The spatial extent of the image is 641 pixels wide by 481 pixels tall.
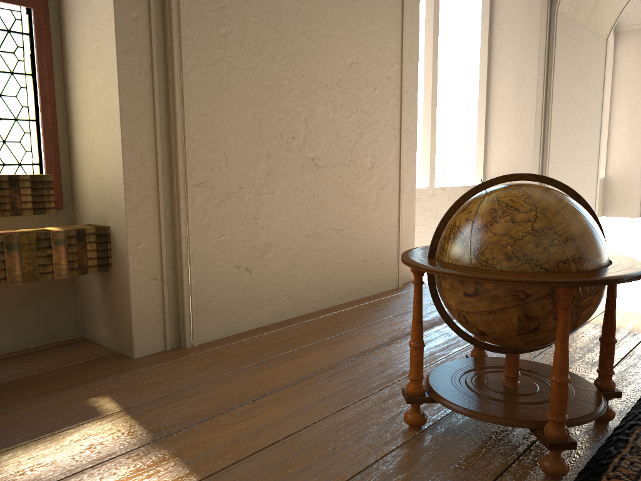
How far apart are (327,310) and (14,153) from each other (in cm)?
319

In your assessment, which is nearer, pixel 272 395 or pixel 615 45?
pixel 272 395

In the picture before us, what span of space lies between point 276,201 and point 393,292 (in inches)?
84.3

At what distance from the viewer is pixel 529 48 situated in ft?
31.9

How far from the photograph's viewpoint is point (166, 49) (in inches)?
169

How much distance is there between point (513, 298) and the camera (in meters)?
2.69

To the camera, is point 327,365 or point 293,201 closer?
point 327,365

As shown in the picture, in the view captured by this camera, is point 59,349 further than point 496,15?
No

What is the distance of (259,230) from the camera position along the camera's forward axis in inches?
200

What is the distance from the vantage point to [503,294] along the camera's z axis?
2.70 meters

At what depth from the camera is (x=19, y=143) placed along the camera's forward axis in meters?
4.41

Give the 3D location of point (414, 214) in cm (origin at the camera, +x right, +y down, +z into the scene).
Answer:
(122, -48, 717)

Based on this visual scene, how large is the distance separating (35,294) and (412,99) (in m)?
4.75

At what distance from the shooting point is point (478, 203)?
115 inches

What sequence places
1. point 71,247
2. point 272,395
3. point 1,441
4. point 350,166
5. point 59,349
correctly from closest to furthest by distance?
point 1,441 → point 272,395 → point 71,247 → point 59,349 → point 350,166

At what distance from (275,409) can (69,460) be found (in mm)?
1171

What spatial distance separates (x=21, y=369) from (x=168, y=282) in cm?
123

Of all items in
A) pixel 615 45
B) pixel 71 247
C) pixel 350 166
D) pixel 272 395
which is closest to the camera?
pixel 272 395

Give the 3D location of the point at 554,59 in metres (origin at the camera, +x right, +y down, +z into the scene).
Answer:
(4.18, -3.43, 9.93)

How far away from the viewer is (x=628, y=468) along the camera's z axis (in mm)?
2691

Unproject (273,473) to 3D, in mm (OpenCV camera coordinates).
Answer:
(-232, 1087, 2725)

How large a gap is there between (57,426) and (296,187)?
9.88 ft

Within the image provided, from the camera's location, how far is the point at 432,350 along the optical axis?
4.52m
